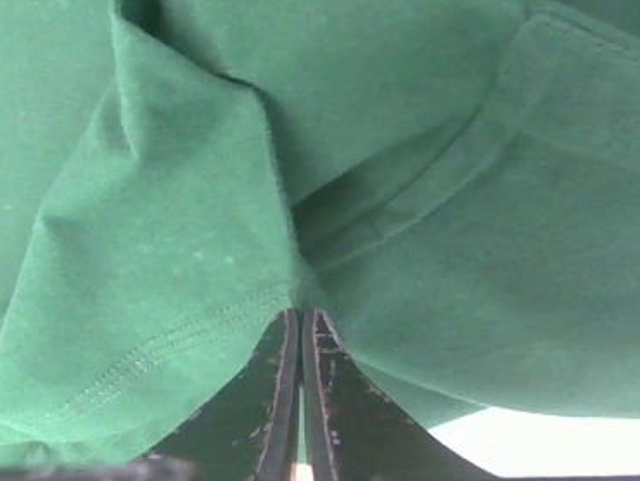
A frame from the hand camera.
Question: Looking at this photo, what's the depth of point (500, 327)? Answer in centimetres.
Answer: 16.5 cm

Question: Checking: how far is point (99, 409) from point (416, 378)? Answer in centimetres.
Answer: 9.1 cm

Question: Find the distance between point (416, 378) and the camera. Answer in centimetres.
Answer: 17.9 cm

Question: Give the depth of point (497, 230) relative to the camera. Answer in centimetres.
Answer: 16.6 cm

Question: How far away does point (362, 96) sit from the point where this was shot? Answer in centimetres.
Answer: 15.1 cm

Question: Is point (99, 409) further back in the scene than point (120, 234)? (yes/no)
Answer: Yes

